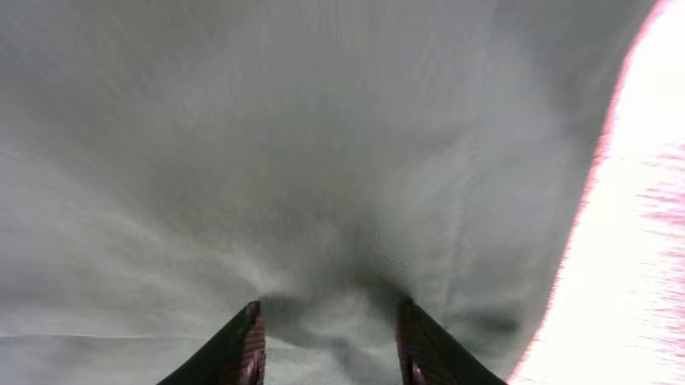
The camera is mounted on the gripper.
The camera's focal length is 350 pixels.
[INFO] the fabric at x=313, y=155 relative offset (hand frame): 0.006 m left; 0.045 m up; 0.006 m forward
